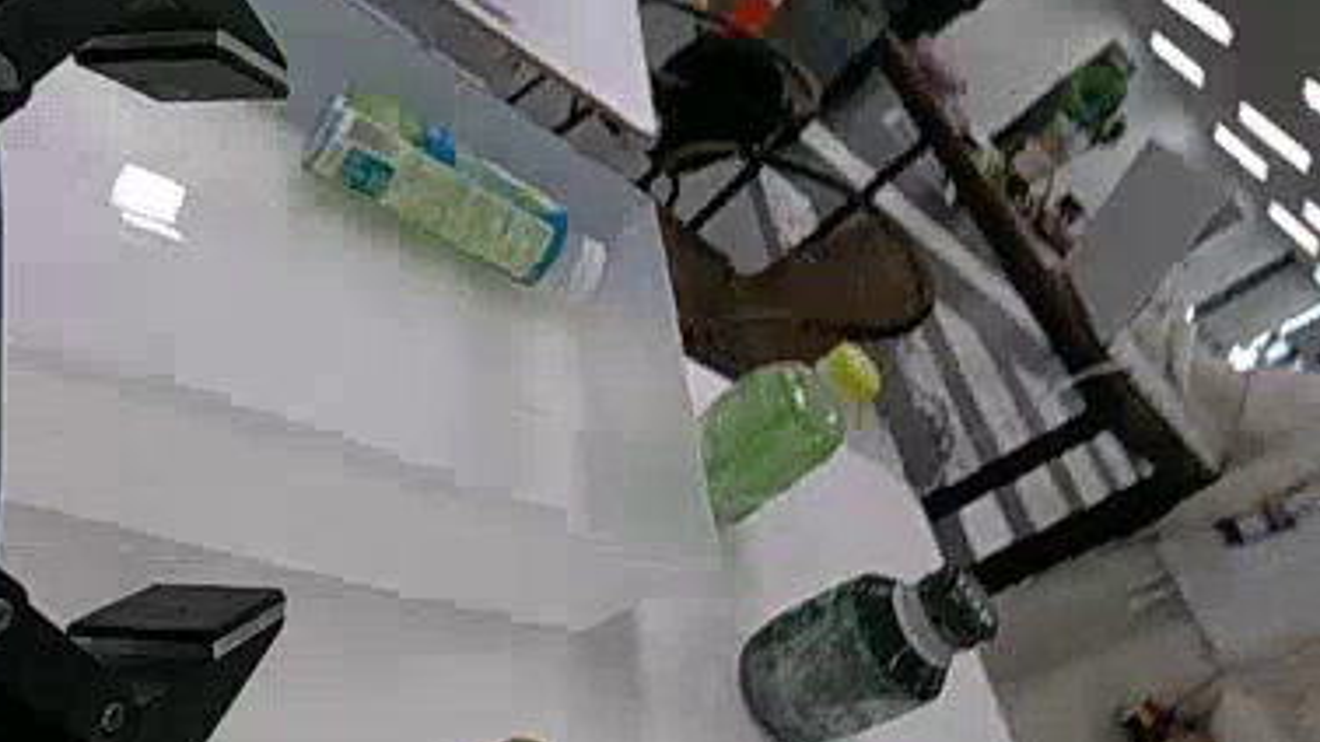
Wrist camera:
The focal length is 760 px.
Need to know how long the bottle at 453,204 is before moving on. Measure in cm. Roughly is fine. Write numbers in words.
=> Fifteen centimetres.
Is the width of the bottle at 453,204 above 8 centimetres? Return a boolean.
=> False
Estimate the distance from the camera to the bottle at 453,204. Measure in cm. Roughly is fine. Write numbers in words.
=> Forty-two centimetres.
